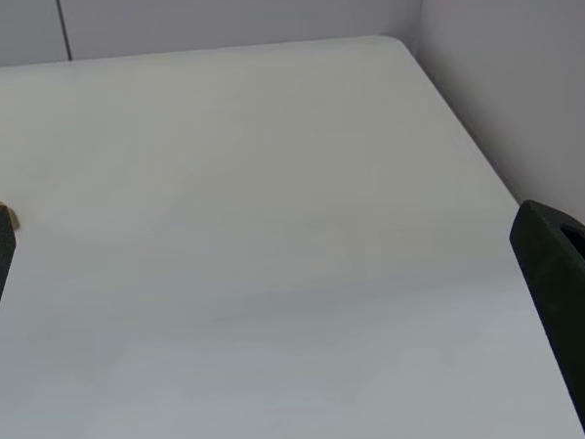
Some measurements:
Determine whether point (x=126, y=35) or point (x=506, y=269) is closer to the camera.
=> point (x=506, y=269)
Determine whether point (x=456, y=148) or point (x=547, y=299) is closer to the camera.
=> point (x=547, y=299)
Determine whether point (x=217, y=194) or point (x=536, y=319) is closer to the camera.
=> point (x=536, y=319)
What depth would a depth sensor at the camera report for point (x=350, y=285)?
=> ~39.2 centimetres
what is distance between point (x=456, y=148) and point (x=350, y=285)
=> ~18.8 centimetres
